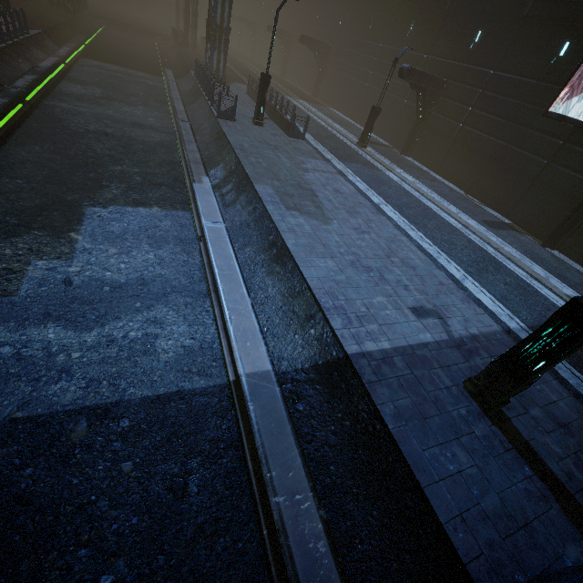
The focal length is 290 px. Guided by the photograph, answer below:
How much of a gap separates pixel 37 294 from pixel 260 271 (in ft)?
16.1

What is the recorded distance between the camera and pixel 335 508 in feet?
14.7

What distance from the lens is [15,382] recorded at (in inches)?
186

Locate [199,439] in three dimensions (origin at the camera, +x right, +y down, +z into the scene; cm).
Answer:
(-153, 245, 482)

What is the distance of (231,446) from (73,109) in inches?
692

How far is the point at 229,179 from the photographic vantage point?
1185 cm

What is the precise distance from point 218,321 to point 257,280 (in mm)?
1851

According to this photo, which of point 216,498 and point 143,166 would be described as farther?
point 143,166

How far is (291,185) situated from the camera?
11.4 m

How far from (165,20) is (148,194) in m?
77.0

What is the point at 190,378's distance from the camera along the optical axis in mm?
5570

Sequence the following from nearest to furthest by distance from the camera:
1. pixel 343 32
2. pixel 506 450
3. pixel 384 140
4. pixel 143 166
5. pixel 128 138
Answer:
pixel 506 450 → pixel 143 166 → pixel 128 138 → pixel 384 140 → pixel 343 32

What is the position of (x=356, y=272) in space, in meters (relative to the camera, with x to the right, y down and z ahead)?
(1.77, -0.51, 7.90)

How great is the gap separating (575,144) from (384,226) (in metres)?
11.2

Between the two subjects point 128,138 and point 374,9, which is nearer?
point 128,138

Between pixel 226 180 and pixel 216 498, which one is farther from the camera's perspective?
pixel 226 180

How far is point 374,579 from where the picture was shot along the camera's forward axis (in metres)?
3.91

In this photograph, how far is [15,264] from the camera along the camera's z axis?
21.2ft

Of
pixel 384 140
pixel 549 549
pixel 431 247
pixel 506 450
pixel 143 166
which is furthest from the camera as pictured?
pixel 384 140

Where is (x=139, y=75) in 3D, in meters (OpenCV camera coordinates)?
(-12.23, -17.44, 23.50)

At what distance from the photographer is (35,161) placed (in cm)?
978

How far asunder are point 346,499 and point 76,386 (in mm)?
4779

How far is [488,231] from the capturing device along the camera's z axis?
45.0 ft
